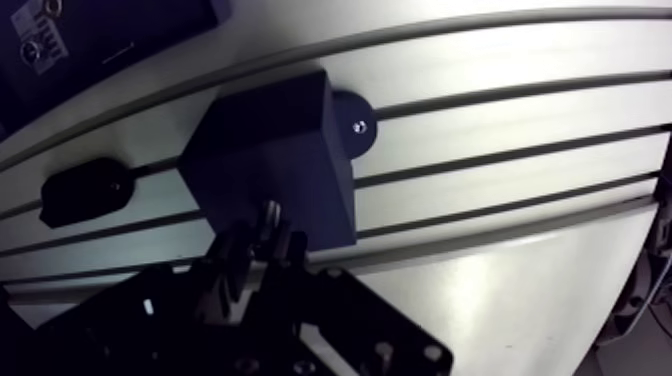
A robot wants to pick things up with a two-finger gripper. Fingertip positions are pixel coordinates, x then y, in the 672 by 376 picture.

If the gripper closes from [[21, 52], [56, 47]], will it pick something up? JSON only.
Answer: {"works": true}

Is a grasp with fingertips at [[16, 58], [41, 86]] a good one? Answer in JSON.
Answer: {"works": false, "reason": "misses"}

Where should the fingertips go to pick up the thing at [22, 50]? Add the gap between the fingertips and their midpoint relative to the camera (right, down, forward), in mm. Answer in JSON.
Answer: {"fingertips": [[27, 23], [47, 73]], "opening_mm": 40, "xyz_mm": [-199, -101, 187]}

